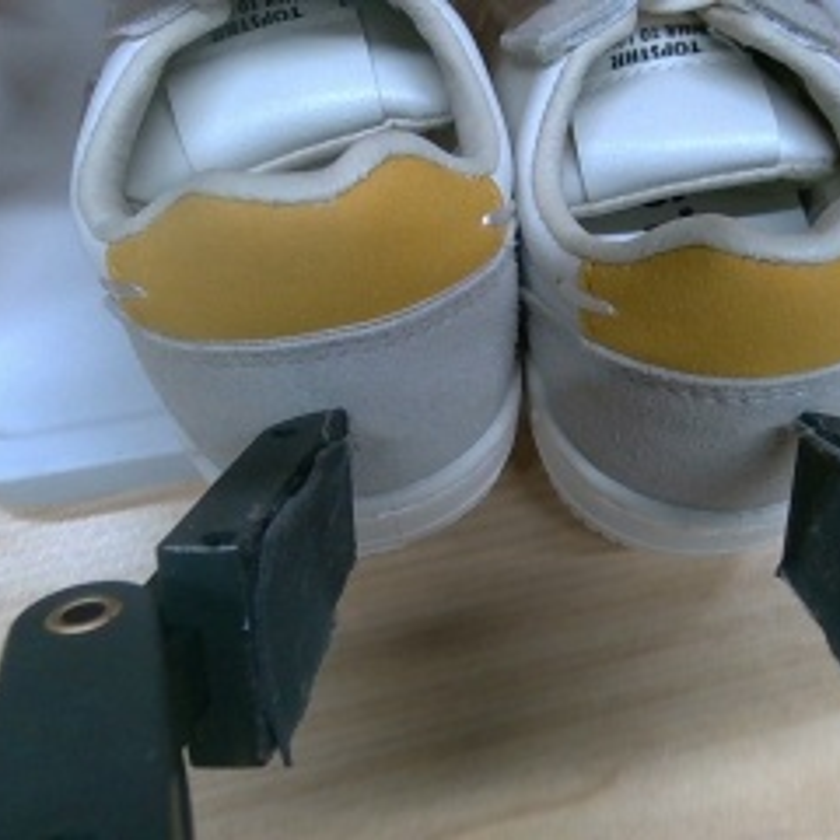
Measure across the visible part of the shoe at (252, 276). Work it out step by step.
Physical span ≈ 4.6 cm
Opposite edges: (103, 276), (516, 276)
Span in pixels = 516 - 103 = 413 px
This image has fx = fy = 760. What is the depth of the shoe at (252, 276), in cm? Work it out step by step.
Depth = focal length · physical span / span in pixels = 760 · 4.6 / 413 = 8.5 cm
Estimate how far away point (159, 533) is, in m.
0.150
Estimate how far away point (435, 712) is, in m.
0.139
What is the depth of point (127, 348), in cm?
15.8
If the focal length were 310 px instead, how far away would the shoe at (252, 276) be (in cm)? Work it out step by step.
Depth = focal length · physical span / span in pixels = 310 · 4.6 / 413 = 3.5 cm
